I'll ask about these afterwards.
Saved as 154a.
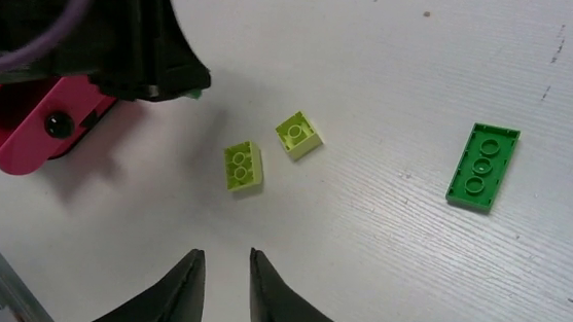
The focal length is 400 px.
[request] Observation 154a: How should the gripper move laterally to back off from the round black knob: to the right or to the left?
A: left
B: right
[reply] B
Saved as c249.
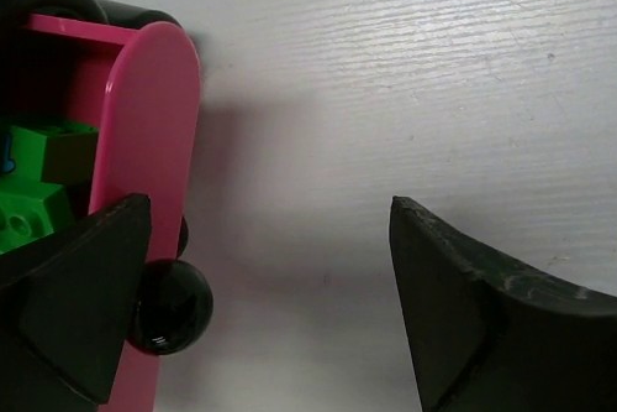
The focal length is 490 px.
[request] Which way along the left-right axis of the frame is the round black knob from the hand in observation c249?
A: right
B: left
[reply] B
